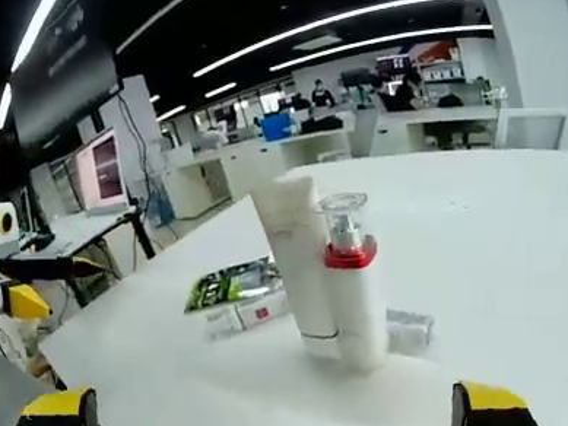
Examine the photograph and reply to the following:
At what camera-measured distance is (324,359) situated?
0.294m

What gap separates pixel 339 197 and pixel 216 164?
3.953 metres

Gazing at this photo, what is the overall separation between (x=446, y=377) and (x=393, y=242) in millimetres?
286

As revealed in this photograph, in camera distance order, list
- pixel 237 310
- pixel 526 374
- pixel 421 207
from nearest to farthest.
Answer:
pixel 526 374 → pixel 237 310 → pixel 421 207

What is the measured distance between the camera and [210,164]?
4037 millimetres

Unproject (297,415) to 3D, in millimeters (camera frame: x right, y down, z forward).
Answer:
(13, 179, 233)

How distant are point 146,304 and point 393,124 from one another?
2264mm

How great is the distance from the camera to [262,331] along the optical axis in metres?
0.367

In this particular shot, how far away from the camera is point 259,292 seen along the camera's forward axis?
45.6cm

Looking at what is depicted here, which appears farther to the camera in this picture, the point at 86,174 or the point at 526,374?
the point at 86,174

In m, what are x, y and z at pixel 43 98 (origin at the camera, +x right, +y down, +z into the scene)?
(-0.725, -0.386, 0.689)

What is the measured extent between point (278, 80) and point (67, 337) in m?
6.027

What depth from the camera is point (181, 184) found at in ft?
12.744

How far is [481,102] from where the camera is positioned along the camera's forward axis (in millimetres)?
2943

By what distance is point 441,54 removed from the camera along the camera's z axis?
16.413 ft

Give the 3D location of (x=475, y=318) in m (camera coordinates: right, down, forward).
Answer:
(0.211, 0.108, 0.276)

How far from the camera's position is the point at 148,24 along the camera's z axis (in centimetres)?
300.7

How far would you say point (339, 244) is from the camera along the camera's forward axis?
0.232 metres

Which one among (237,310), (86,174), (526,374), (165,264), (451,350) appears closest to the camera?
(526,374)

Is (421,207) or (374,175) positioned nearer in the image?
(421,207)

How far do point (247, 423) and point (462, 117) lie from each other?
8.528 feet

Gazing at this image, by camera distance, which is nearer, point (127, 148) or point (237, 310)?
point (237, 310)

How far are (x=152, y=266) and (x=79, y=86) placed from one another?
522 mm
